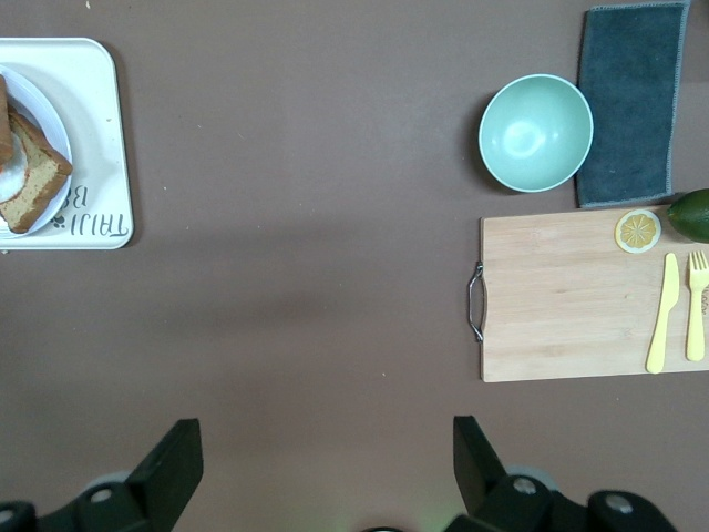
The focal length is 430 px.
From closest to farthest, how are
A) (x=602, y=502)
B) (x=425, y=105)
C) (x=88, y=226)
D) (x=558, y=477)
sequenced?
(x=602, y=502)
(x=425, y=105)
(x=88, y=226)
(x=558, y=477)

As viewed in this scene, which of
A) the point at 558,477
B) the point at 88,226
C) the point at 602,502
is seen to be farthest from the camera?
the point at 558,477

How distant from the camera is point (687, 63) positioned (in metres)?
0.526

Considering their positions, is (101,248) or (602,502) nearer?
(602,502)

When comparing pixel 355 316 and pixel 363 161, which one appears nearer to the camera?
pixel 363 161

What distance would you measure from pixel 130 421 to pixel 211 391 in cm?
13.9

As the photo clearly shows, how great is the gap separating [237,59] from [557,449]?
2.329ft

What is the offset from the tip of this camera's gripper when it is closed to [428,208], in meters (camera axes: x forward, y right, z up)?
(0.407, 0.105, 0.138)

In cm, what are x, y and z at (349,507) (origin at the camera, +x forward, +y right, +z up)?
(67.3, -1.2, -37.8)

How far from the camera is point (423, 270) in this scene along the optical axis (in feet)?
1.931

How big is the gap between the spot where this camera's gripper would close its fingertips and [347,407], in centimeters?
49.5

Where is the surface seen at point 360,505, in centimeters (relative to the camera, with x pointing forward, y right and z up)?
(67.2, 0.6, -37.6)

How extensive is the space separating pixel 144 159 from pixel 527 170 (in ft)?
1.636

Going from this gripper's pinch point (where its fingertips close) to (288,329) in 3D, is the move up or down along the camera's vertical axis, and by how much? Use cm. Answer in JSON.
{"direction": "down", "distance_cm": 2.9}

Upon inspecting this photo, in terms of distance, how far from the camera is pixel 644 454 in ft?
2.100

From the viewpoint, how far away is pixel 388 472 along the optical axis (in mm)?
659

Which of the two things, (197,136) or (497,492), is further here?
(197,136)

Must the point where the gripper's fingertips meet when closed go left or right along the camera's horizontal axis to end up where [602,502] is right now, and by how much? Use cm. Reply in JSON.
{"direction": "right", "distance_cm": 6.6}

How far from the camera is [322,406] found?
2.088ft

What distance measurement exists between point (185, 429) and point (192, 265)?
491 millimetres

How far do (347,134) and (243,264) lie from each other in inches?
8.83

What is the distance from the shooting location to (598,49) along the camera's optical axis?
0.519 m

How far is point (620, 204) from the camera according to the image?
56.0 cm

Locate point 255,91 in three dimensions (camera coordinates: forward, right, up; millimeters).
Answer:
(543, -129, 224)

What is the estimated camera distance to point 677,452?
0.638 m

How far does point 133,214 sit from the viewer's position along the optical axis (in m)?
0.581

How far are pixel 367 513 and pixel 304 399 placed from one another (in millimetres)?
220
